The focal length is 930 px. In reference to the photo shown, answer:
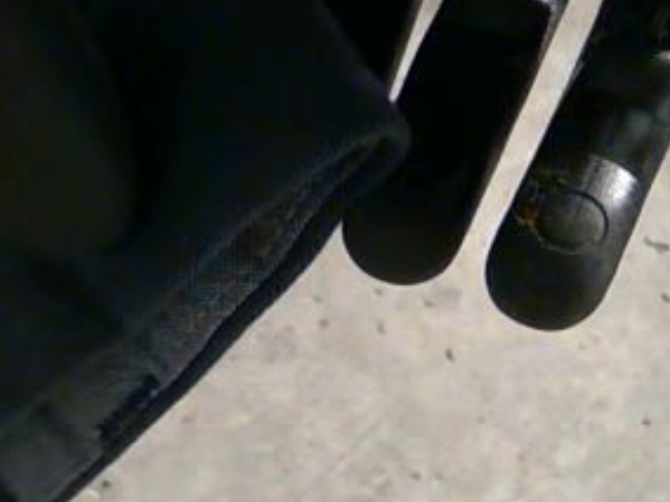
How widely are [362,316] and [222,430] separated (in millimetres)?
139

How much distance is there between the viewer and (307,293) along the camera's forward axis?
0.671 metres

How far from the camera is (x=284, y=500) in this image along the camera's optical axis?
59.0 cm

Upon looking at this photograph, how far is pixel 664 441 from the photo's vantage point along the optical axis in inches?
28.41

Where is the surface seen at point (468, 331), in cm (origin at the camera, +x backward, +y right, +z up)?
(-70.3, 9.9, -6.1)

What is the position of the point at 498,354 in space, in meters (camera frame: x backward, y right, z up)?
(-0.703, 0.122, -0.078)

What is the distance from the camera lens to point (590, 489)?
67.8 cm

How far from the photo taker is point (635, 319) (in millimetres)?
768

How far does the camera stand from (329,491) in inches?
23.78

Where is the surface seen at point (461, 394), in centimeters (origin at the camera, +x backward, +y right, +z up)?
(-67.4, 9.0, -10.4)

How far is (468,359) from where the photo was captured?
2.267ft

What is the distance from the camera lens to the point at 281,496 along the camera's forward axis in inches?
23.26

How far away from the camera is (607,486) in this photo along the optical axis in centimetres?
68.4
